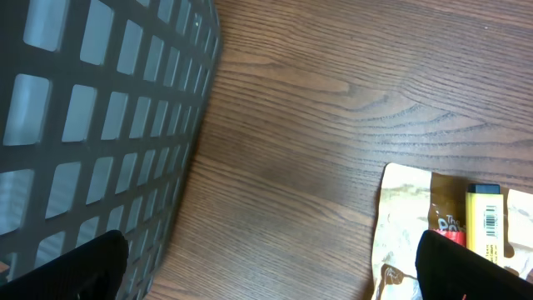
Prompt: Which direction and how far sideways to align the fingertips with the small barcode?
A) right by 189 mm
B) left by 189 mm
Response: A

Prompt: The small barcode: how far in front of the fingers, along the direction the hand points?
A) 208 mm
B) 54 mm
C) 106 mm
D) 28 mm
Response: C

